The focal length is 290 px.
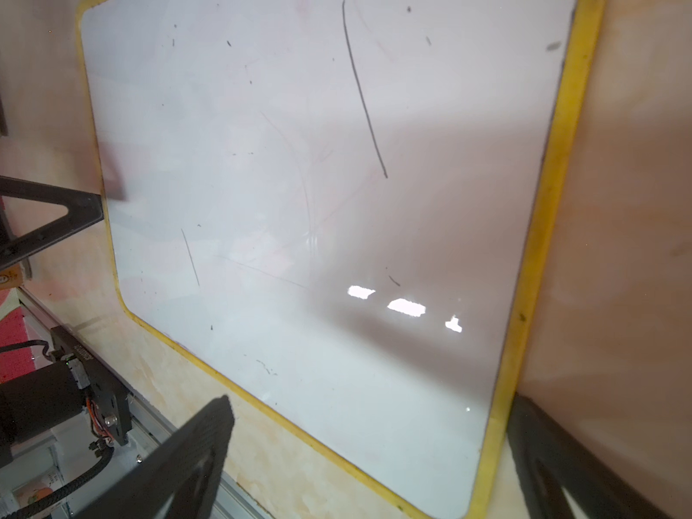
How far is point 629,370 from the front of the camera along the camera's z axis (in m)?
0.072

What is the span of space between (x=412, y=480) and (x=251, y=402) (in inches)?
3.93

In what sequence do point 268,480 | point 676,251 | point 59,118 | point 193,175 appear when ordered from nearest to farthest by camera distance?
point 676,251 < point 193,175 < point 268,480 < point 59,118

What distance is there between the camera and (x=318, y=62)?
102mm

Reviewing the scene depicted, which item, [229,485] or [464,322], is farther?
[229,485]

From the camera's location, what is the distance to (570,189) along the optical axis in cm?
7.1

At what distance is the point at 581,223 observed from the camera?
0.071 meters

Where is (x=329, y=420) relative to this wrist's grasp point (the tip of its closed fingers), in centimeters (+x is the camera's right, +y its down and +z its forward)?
(-1.4, 2.3, 4.5)

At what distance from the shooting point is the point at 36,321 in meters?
0.442

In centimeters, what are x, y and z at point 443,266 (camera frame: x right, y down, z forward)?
(3.2, 0.2, 9.4)

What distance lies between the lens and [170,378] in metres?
0.230

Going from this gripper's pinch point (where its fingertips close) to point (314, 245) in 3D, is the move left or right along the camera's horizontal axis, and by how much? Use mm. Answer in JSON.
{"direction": "left", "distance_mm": 19}

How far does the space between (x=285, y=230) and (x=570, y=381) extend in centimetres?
11.2

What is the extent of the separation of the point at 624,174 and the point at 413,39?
2.55 inches

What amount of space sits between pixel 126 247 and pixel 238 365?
12.7 centimetres

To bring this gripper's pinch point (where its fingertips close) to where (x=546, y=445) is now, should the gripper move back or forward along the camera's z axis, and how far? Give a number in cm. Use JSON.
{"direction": "back", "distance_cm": 2.5}

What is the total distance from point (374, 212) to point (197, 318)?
14.1 cm

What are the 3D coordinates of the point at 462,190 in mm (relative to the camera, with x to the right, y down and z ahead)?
(35, -19, 85)

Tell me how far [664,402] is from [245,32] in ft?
0.577

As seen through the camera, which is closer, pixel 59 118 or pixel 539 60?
pixel 539 60

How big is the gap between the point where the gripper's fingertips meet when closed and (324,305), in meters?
0.046

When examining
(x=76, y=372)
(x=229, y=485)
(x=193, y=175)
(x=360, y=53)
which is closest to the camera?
(x=360, y=53)

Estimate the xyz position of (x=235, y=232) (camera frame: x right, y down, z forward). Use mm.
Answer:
(-54, -13, 147)

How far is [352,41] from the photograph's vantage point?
93mm

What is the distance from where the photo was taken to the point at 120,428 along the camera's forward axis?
1.021 ft

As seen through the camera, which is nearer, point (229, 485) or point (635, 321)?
point (635, 321)

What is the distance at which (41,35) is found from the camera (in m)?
0.231
